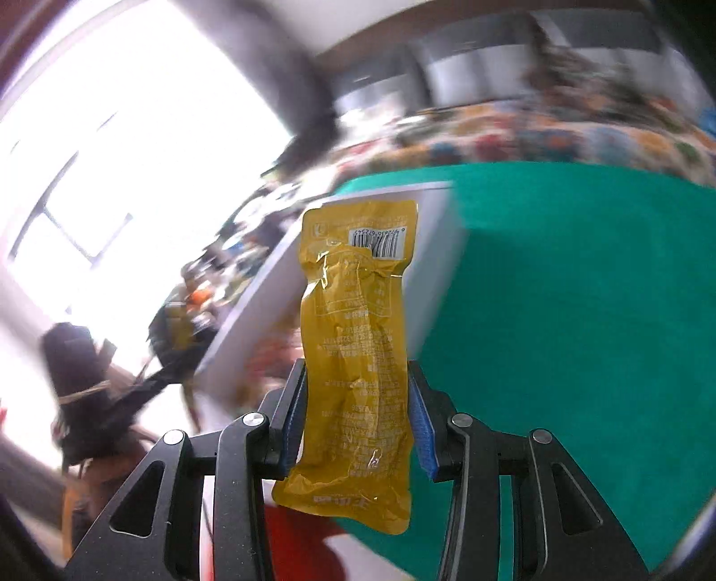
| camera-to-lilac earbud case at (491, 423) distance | No lilac earbud case visible |
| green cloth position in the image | (581, 313) |
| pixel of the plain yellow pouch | (355, 313) |
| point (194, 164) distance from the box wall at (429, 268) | 2258 mm |
